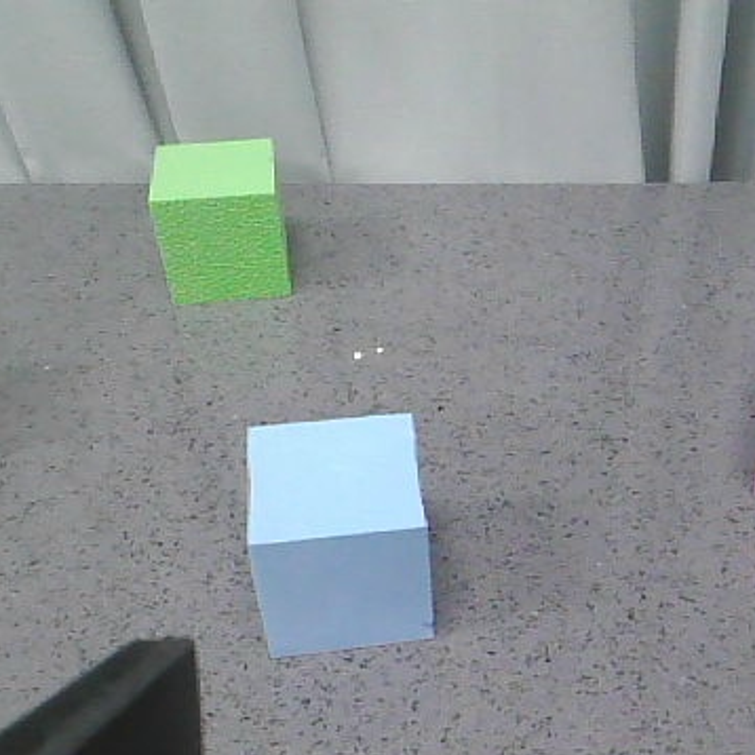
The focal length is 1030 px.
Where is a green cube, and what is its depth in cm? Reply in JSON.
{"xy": [216, 205], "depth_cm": 51.1}
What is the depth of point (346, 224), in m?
0.610
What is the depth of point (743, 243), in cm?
59.8
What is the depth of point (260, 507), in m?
0.347
